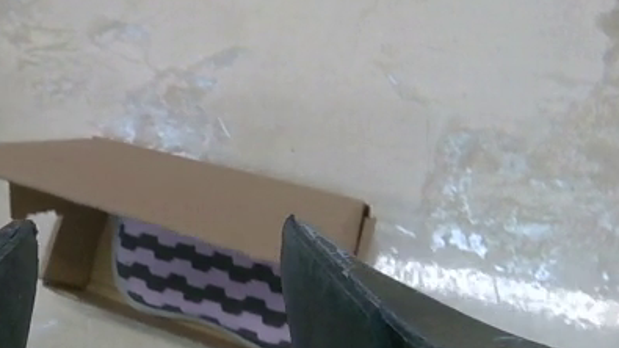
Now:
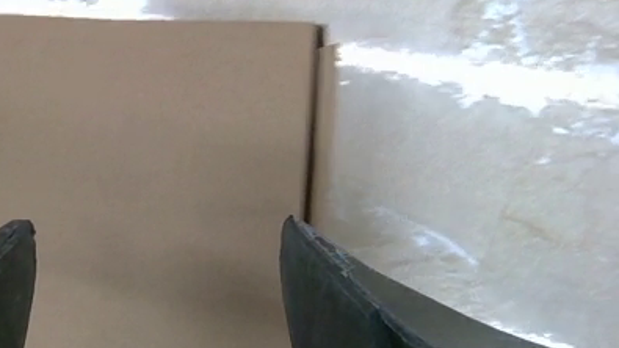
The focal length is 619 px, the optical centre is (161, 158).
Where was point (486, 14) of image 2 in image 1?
[444, 191]
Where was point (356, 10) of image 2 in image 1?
[359, 186]
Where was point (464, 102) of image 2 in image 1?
[434, 248]
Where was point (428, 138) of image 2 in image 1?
[410, 271]
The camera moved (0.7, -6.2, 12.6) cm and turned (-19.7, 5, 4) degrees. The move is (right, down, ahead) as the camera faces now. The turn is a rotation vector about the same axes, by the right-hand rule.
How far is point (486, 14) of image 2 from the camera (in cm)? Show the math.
Same point in image 1: (444, 191)
Lens distortion: small
Without the rotation = (444, 191) rotated by (19.7, -5, -4) degrees = (386, -43)
Parallax in x = 386 − 486 = -100 px
Pixels from centre = 386 − 161 = 225 px
Depth = (focal length × move right − pixels from centre × move ahead) / parallax = (619 × 0.7 − 225 × 12.6) / (-100) = (433.3 − 2835) / (-100) = -2401.7 / (-100) = 24.0 cm
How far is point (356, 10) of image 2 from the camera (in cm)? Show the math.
Same point in image 1: (359, 186)
Lens distortion: small
Without the rotation = (359, 186) rotated by (19.7, -5, -4) degrees = (302, -43)
Parallax in x = 302 − 356 = -54 px
Pixels from centre = 302 − 161 = 141 px
Depth = (focal length × move right − pixels from centre × move ahead) / parallax = (619 × 0.7 − 141 × 12.6) / (-54) = (433.3 − 1776.6) / (-54) = -1343.3 / (-54) = 24.9 cm
